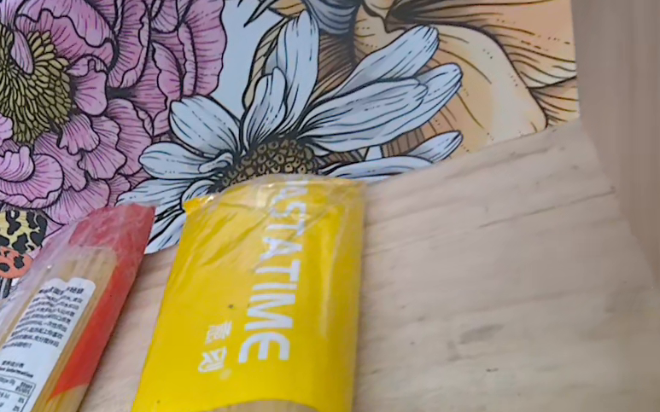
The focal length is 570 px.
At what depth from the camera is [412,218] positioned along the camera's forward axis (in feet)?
0.866

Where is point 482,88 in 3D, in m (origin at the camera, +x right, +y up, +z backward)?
(0.108, 0.077, -0.519)

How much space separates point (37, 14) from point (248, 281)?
0.358m

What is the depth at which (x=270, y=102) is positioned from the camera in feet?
1.636

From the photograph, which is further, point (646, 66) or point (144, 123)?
point (144, 123)

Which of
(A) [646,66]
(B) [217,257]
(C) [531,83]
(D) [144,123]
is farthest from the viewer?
(C) [531,83]

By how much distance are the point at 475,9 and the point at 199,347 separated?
15.07 inches

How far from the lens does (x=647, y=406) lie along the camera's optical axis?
0.165 m

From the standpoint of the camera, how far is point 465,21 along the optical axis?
493mm

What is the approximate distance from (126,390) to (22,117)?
0.331 metres

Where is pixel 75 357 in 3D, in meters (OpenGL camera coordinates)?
(-0.112, -0.062, -0.233)

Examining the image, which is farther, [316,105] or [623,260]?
[316,105]

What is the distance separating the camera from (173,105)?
488 millimetres

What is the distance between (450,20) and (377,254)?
283mm

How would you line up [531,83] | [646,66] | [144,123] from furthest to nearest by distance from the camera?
[531,83] → [144,123] → [646,66]

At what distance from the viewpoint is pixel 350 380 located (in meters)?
0.183

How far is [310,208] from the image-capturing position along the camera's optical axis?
229 millimetres

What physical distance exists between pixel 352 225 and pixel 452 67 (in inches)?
11.81

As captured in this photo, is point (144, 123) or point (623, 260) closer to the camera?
point (623, 260)

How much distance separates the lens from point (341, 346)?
18.6 cm

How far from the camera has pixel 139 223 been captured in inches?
12.11

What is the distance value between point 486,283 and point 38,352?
179mm

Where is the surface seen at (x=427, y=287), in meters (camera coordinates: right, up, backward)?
(0.033, -0.030, -0.226)
